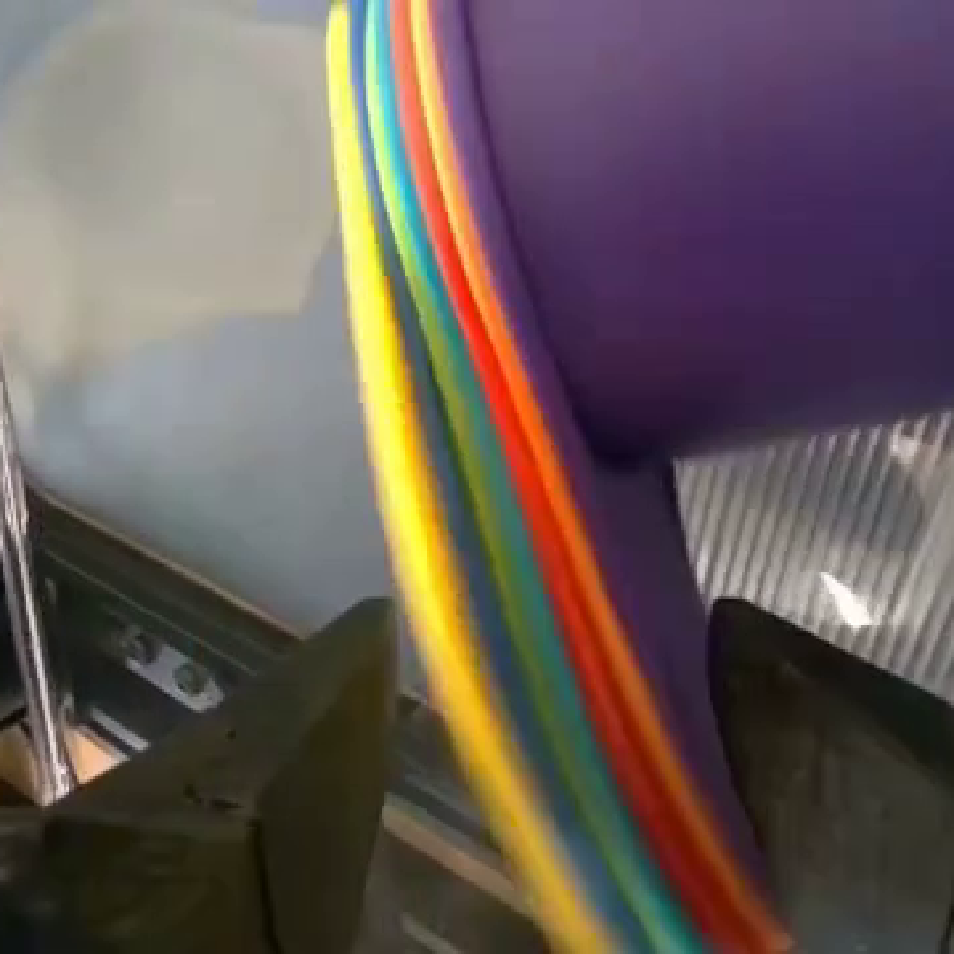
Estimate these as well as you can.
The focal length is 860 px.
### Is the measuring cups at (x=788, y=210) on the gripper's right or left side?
right

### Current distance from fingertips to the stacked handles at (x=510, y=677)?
20 mm

